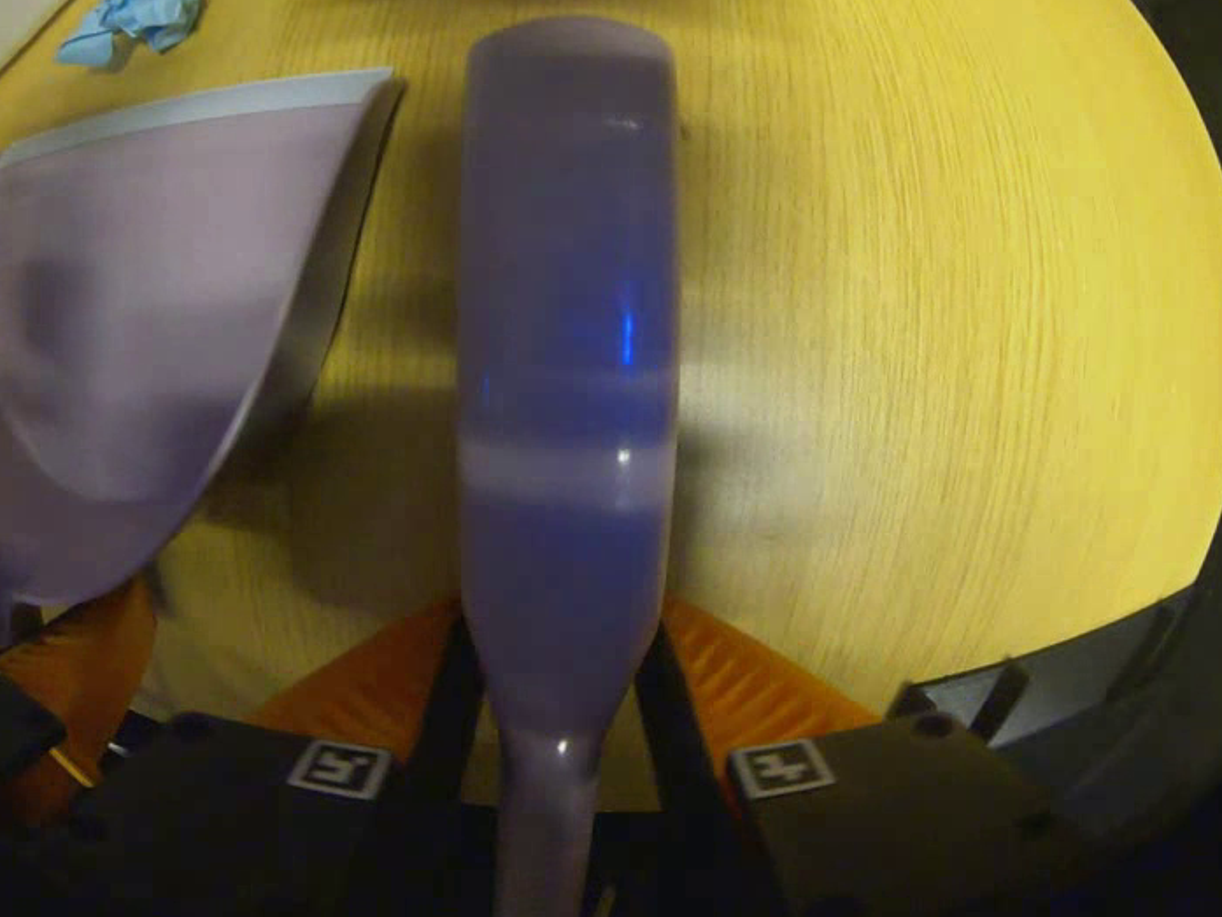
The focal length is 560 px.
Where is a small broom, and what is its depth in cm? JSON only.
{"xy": [567, 326], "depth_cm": 9.0}
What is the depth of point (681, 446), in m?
0.14
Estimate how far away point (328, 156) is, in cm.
14.2
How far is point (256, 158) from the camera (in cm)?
14.4
